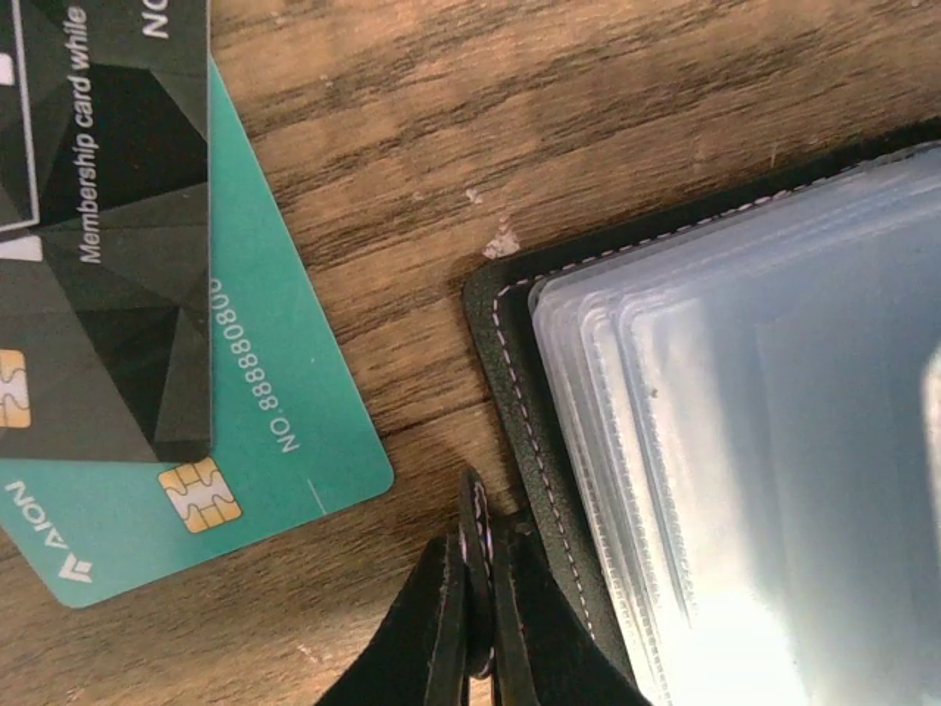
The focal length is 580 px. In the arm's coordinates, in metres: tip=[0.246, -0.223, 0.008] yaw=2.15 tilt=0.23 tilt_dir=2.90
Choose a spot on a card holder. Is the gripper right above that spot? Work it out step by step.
Card holder: pixel (497, 290)
Where the gripper would land: (480, 568)
Gap right in the image ≈ 0.003 m
Gap up in the image ≈ 0.046 m
Image right, in the arm's axes = (cos(yaw), sin(yaw)) = (cos(2.15), sin(2.15)) = (-0.547, 0.837)
Image up, in the arm's axes = (-sin(yaw), cos(yaw)) = (-0.837, -0.547)
Move = gap right × image right + gap up × image up = 0.003 × (-0.547, 0.837) + 0.046 × (-0.837, -0.547) = (-0.040, -0.023) m
Goal = tip + move = (0.246, -0.223) + (-0.040, -0.023) = (0.206, -0.246) m
Length of the move = √((-0.040)² + (-0.023)²) = 0.046 m
Lined up (within 0.02 m)? 0.046 ≥ 0.02, so no
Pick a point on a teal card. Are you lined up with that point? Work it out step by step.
Teal card: pixel (103, 530)
Where the gripper would land: (480, 568)
Gap right in the image ≈ -0.056 m
Gap up in the image ≈ 0.013 m
Image right, in the arm's axes = (cos(yaw), sin(yaw)) = (cos(2.15), sin(2.15)) = (-0.547, 0.837)
Image up, in the arm's axes = (-sin(yaw), cos(yaw)) = (-0.837, -0.547)
Move = gap right × image right + gap up × image up = -0.056 × (-0.547, 0.837) + 0.013 × (-0.837, -0.547) = (0.020, -0.054) m
Goal = tip + move = (0.246, -0.223) + (0.020, -0.054) = (0.266, -0.277) m
Length of the move = √(0.020² + (-0.054)²) = 0.058 m
Lined up (within 0.02 m)? 0.058 ≥ 0.02, so no
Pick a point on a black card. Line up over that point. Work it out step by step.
Black card: pixel (103, 77)
Where the gripper would land: (480, 568)
Gap right in the image ≈ -0.044 m
Gap up in the image ≈ 0.073 m
Image right, in the arm's axes = (cos(yaw), sin(yaw)) = (cos(2.15), sin(2.15)) = (-0.547, 0.837)
Image up, in the arm's axes = (-sin(yaw), cos(yaw)) = (-0.837, -0.547)
Move = gap right × image right + gap up × image up = -0.044 × (-0.547, 0.837) + 0.073 × (-0.837, -0.547) = (-0.037, -0.077) m
Goal = tip + move = (0.246, -0.223) + (-0.037, -0.077) = (0.209, -0.300) m
Length of the move = √((-0.037)² + (-0.077)²) = 0.085 m
Lined up to begin with (within 0.02 m)? 0.085 ≥ 0.02, so no
